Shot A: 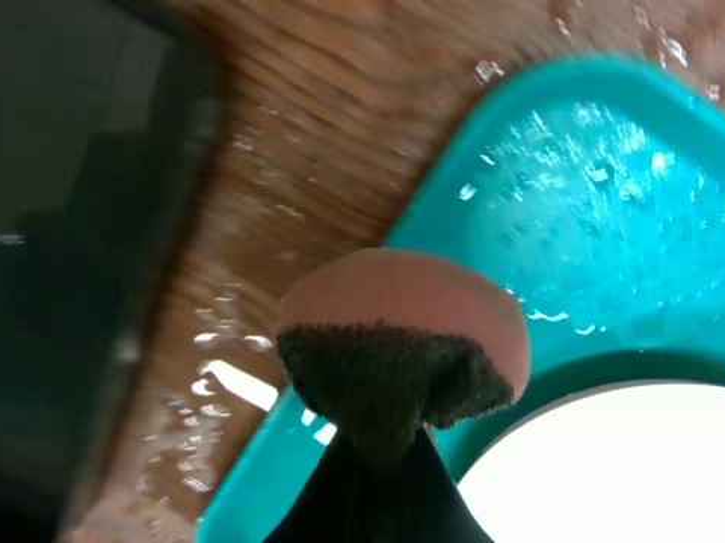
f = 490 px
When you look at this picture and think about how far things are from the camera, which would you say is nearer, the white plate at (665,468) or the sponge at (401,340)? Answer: sponge
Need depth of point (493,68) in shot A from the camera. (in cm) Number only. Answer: 17.7
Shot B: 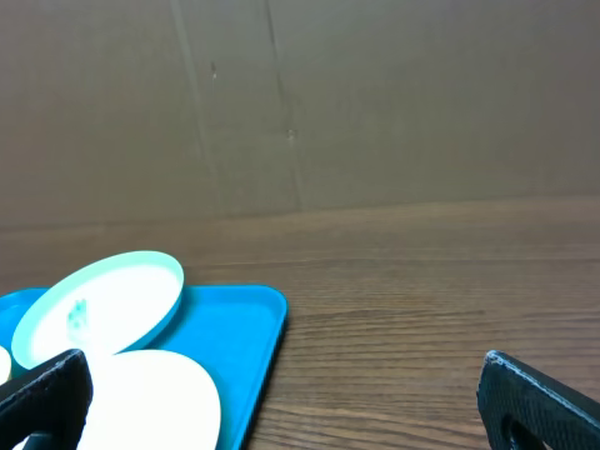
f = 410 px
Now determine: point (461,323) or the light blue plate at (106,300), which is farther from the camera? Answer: light blue plate at (106,300)
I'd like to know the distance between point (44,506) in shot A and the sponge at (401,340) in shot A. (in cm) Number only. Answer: 26.4
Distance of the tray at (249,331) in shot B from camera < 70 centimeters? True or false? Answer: True.
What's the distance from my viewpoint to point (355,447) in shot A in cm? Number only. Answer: 7.7
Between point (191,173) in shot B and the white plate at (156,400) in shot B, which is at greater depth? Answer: point (191,173) in shot B
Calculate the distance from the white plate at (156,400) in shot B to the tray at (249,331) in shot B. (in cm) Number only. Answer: 10.5
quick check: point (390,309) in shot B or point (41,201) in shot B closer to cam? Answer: point (390,309) in shot B
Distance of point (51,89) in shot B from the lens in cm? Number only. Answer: 66.9
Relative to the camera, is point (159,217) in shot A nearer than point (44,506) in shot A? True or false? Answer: True.
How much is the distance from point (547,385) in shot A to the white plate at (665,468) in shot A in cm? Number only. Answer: 6.3
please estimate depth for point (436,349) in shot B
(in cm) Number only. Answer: 34.3
